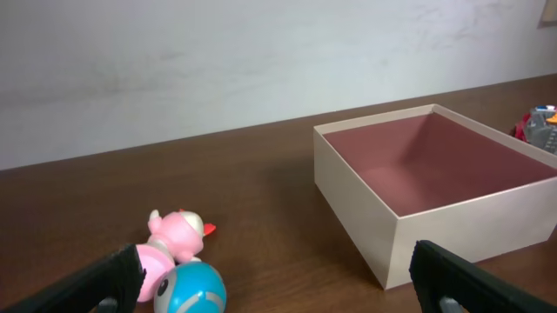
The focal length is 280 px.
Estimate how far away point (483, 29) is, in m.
0.66
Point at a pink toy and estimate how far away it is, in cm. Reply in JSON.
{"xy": [178, 230], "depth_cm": 30.4}
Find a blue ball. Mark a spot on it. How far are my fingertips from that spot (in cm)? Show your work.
Where the fingertips would meet: pixel (276, 257), depth ≈ 9.5 cm
Blue ball: pixel (190, 292), depth ≈ 22.0 cm
Forward = object depth − fingertip depth = 22.0 − 9.5 = 12.5 cm
Right of the fingertips ≈ -6.9 cm
Down from the fingertips ≈ 7.3 cm
Distance = √(forward² + right² + down²) = √(12.5² + (-6.9)² + 7.3²) = 16.0 cm
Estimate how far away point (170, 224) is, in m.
0.31
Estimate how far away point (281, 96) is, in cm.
62.5
